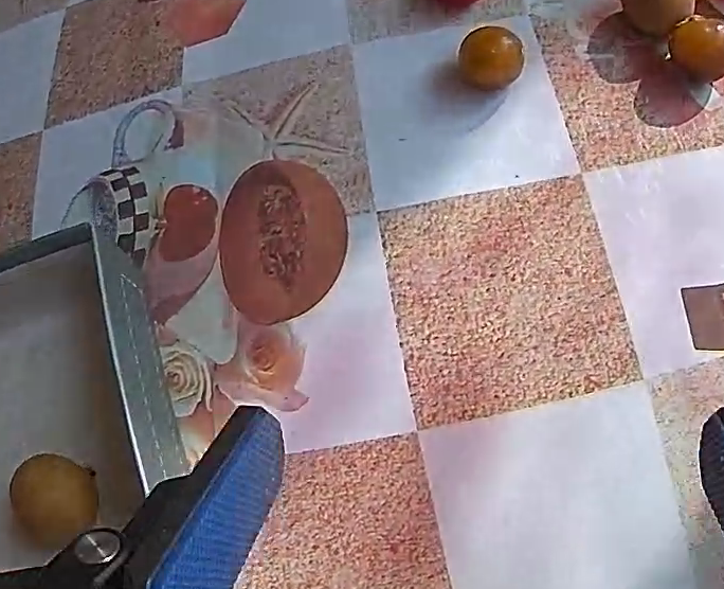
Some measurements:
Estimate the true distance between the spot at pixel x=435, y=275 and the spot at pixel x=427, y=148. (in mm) about 43 millimetres
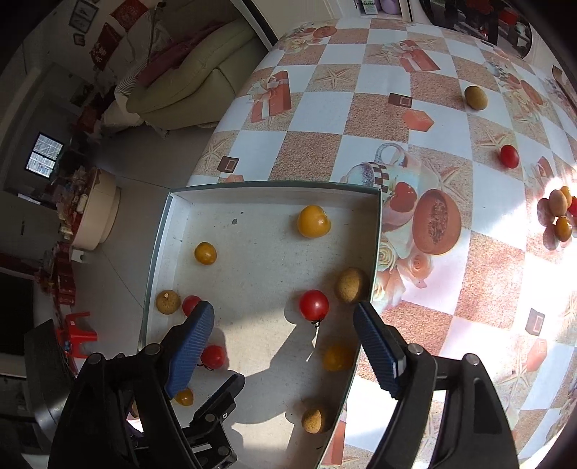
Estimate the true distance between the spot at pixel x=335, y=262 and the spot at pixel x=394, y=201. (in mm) about 69 millimetres
